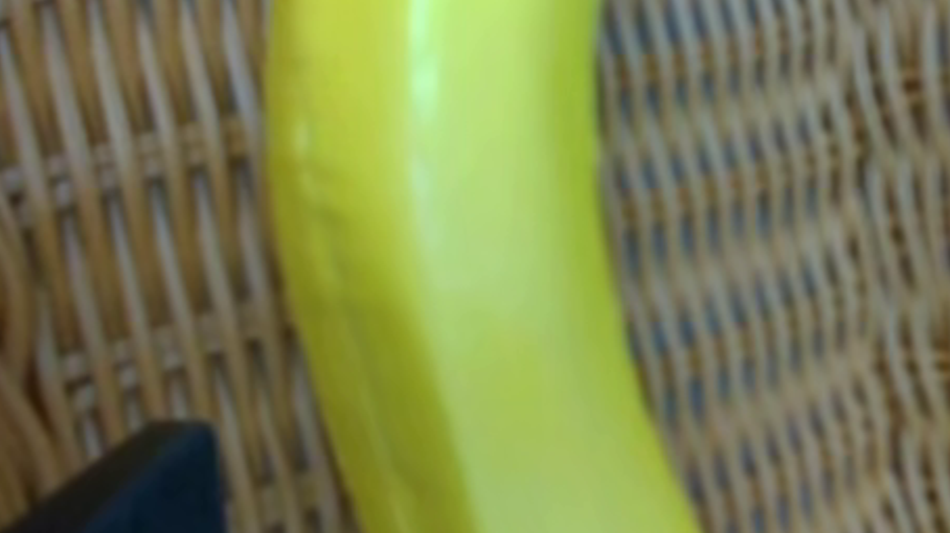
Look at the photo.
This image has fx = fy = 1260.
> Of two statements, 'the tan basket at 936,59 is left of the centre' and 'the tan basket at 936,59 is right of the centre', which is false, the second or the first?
The first.
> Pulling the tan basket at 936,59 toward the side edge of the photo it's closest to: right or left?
Right.
